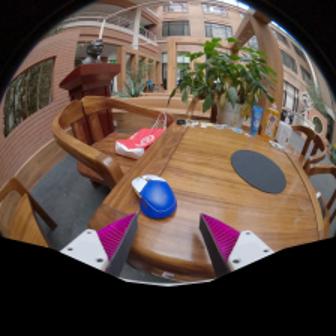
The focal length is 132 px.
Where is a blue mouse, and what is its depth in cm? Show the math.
Pixel: (156, 197)
Edge pixels: (139, 202), (171, 190)
Size in the image = √((171 - 139)² + (202 - 190)²) = 34 px
Real size ≈ 6.1 cm
Depth = focal length · real size / size in the image = 132 · 6.1 / 34 = 23.7 cm
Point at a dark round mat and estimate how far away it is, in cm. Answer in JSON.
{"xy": [258, 171], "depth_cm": 32.1}
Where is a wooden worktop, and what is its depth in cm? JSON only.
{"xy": [210, 188], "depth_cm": 27.8}
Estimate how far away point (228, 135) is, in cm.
52.7
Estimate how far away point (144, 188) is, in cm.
23.0
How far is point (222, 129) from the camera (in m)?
0.58
